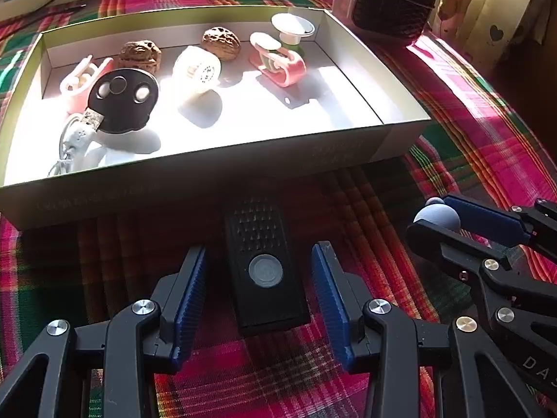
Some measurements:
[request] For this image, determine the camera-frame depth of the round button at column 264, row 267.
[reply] 4.3 inches
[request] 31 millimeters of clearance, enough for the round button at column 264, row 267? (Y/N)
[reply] Y
